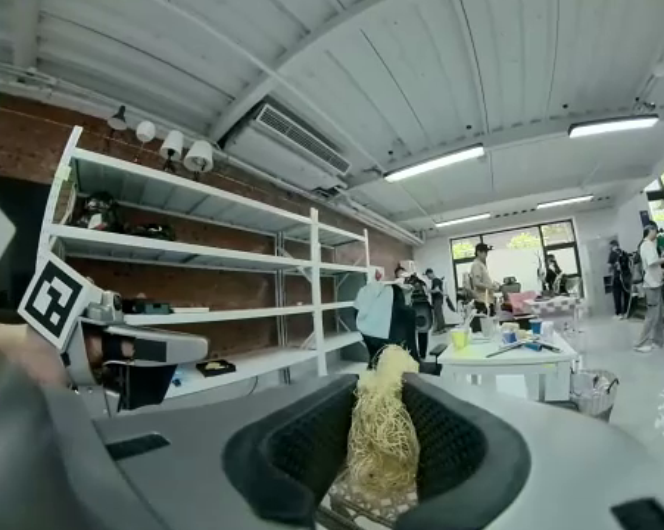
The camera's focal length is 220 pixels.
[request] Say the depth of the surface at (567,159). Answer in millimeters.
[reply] Around 1994 millimeters.
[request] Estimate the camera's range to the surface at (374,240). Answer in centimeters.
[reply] It's roughly 455.0 centimeters from the lens.
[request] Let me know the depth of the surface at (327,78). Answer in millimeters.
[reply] The surface at (327,78) sits about 1631 millimeters away.
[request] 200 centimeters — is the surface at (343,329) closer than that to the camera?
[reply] No
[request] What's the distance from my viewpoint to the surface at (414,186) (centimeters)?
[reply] The depth is 352.0 centimeters.
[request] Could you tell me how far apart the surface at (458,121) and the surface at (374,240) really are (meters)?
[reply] Around 2.874 meters, point to point.
